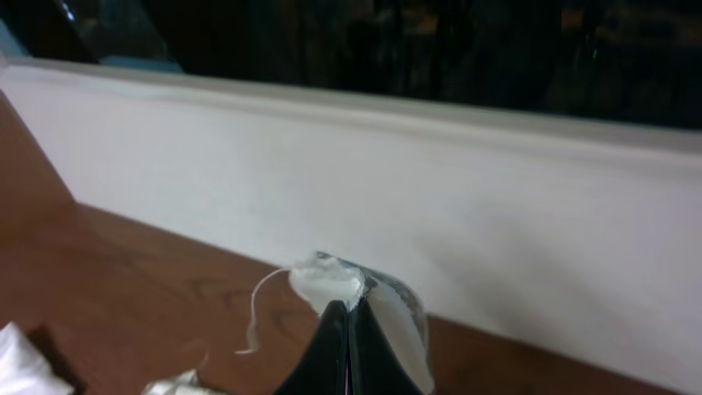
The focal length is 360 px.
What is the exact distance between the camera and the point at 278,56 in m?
0.516

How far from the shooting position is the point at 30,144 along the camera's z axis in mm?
860

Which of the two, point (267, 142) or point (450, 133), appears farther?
point (267, 142)

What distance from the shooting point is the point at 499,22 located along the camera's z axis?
362mm

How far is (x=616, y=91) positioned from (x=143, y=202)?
88.5 centimetres

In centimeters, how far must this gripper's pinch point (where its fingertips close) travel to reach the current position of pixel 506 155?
37.0

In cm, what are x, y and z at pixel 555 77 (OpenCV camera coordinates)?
(21.5, -12.3, 36.6)

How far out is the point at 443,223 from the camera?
501mm

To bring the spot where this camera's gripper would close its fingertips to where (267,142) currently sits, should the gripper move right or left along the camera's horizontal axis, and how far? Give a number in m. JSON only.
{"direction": "left", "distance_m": 0.123}

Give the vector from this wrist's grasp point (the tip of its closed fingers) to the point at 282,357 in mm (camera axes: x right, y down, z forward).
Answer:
(-110, 236, 501)

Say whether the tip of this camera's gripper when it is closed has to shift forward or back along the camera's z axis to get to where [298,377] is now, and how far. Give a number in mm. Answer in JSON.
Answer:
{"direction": "back", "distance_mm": 37}

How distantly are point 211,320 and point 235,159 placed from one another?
0.307m

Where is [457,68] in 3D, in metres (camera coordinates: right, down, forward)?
(0.125, -0.145, 0.403)

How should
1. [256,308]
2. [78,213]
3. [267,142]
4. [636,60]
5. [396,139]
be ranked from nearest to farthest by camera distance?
[636,60] < [396,139] < [267,142] < [256,308] < [78,213]

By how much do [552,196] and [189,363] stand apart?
60.8 centimetres

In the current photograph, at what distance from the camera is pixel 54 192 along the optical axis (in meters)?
0.932

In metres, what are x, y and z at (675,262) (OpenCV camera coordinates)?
(0.373, 0.076, 0.401)

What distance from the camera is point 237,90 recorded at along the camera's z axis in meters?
0.529

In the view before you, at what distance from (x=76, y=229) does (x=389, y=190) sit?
2.758 ft

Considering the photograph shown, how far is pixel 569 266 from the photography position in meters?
0.460

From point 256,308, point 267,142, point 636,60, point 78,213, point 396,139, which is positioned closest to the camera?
point 636,60

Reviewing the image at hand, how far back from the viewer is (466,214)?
0.476m

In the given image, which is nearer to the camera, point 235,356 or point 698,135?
point 698,135

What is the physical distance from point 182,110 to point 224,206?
0.200 meters

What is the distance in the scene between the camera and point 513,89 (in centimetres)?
38.7

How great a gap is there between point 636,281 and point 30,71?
3.550 ft

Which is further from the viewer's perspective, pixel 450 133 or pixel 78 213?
pixel 78 213
